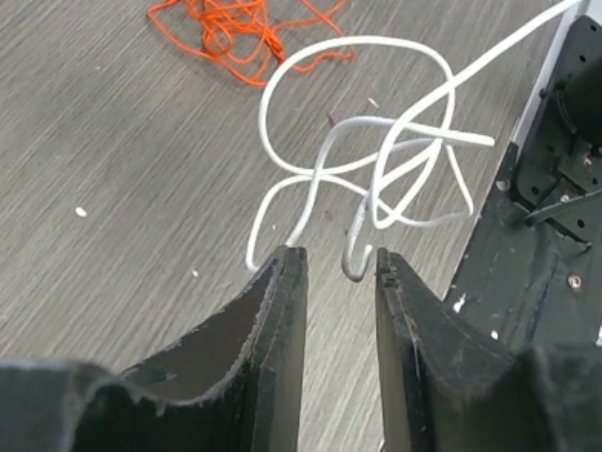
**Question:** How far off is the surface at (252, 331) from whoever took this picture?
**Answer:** About 9.4 centimetres.

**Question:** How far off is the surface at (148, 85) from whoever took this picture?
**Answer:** About 33.2 centimetres.

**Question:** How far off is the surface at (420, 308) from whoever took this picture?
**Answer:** About 10.2 centimetres.

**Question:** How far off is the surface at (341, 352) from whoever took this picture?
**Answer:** About 32.0 centimetres.

